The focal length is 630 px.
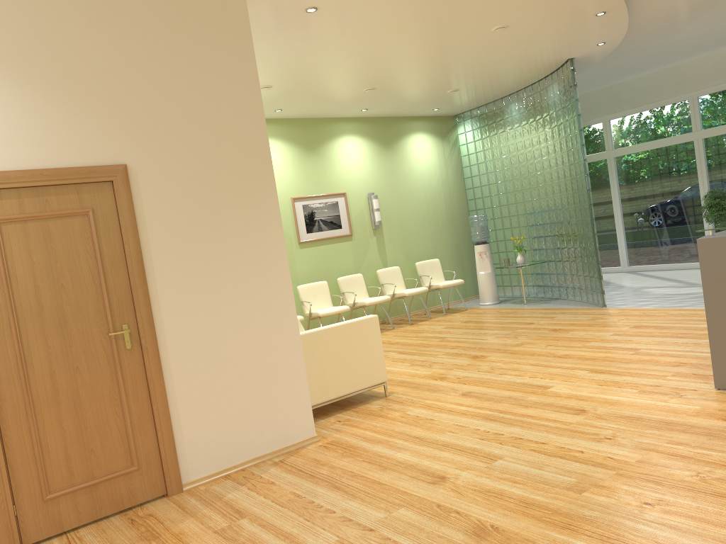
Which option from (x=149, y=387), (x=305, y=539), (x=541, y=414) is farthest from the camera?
(x=541, y=414)

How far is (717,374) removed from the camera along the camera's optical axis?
4.42 meters

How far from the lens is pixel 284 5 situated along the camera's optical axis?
4976 mm

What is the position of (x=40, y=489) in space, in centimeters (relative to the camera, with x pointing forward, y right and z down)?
(359, -184, 124)

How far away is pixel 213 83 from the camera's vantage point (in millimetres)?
4304

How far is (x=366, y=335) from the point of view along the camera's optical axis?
5.49 m

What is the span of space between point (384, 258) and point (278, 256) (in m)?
5.85

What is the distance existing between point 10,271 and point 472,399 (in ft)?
11.3

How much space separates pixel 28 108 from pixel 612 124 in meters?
10.7

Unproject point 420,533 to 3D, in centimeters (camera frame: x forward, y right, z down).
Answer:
(302, 27, 126)

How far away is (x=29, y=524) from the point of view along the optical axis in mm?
3548

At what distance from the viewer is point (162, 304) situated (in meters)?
4.03

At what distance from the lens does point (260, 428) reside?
4400 mm

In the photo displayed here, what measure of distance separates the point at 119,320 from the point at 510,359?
390 centimetres

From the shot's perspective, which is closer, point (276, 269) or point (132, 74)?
point (132, 74)

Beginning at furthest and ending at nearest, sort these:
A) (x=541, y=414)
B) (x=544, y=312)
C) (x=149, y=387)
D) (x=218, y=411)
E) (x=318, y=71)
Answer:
(x=544, y=312)
(x=318, y=71)
(x=541, y=414)
(x=218, y=411)
(x=149, y=387)

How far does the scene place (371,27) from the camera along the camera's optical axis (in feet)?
19.1

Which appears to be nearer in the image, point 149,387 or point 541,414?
point 149,387

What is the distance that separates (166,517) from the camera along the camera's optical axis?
3681 mm

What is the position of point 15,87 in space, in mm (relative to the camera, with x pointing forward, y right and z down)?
(3597, -1985, -1057)

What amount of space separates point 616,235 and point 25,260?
35.9ft

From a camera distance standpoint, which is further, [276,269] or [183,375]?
[276,269]

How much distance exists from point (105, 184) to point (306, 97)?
475 cm
